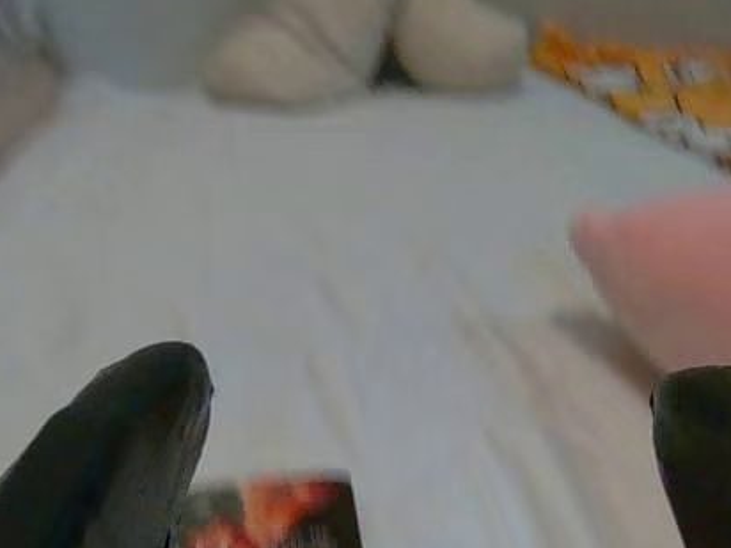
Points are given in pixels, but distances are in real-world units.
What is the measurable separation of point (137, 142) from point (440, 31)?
0.462m

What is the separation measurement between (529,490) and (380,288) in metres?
0.229

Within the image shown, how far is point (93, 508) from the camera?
0.063m

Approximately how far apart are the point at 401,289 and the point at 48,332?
25.0 centimetres

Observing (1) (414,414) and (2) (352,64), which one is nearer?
(1) (414,414)

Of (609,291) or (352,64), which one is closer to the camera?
(609,291)

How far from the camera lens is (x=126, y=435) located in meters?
0.074

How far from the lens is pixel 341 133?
2.944 ft

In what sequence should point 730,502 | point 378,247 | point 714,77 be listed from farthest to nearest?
point 714,77, point 378,247, point 730,502

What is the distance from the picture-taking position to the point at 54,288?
1.781ft

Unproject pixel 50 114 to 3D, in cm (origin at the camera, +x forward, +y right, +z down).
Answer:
(95.9, -41.1, -20.7)

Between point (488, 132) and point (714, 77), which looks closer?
point (488, 132)

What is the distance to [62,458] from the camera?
68mm

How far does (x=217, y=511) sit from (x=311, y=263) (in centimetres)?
29.0

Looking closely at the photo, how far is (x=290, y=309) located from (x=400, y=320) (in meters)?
0.079

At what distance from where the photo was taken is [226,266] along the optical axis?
1.898ft

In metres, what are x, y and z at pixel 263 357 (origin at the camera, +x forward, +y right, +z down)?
(0.460, -0.065, 0.054)

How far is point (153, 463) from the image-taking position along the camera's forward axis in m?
0.079

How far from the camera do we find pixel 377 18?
1.055m

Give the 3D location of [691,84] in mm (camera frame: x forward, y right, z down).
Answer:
(1101, 490, -284)

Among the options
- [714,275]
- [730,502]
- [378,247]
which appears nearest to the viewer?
[730,502]

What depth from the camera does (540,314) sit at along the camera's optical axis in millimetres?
511

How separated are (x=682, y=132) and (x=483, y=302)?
0.515m
